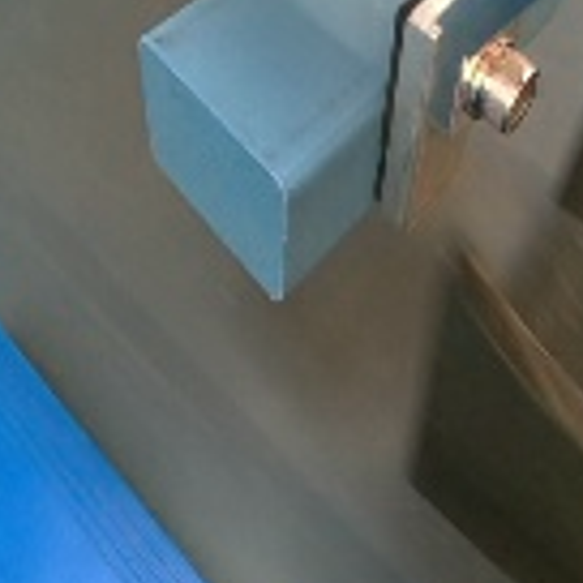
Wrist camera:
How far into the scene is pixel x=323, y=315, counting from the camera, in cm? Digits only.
19
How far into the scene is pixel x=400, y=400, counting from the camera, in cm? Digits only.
18
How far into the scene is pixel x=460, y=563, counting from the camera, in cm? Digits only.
16
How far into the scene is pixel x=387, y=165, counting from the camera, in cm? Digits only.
13
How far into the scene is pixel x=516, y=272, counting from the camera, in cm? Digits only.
19
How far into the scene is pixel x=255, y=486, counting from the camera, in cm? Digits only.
17
